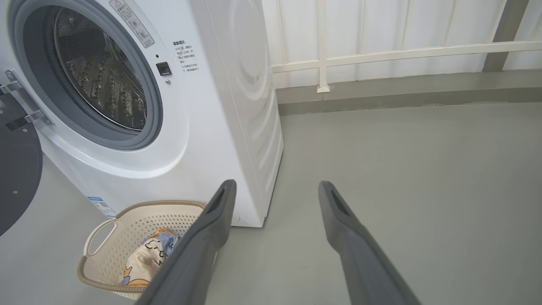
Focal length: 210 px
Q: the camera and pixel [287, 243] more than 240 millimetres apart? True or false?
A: True
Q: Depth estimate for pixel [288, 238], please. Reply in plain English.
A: Its depth is about 555 millimetres.
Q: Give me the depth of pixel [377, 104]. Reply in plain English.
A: Its depth is about 1012 millimetres.
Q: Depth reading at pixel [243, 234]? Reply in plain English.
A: Roughly 589 millimetres from the viewpoint.
